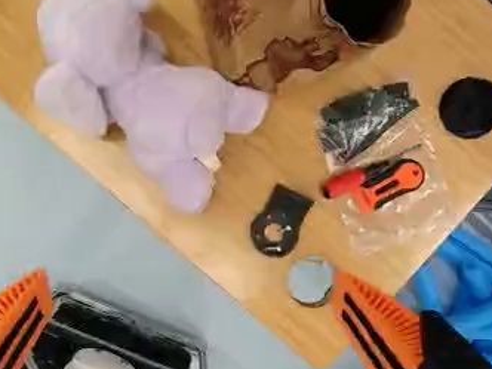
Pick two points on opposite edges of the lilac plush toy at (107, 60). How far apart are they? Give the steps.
True size ≈ 26.4 cm
Endpoints: (41, 1), (217, 158)
Size in pixels = √((217 - 41)² + (158 - 1)²) = 236 px
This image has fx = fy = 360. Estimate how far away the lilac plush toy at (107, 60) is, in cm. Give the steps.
Depth = focal length × true size / size in pixels = 360 × 26.4 / 236 = 40.3 cm
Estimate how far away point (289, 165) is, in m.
0.55
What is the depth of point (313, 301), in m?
0.56
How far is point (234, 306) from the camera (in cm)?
131.9
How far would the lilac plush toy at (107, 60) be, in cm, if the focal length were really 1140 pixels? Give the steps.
Depth = focal length × true size / size in pixels = 1140 × 26.4 / 236 = 127.5 cm
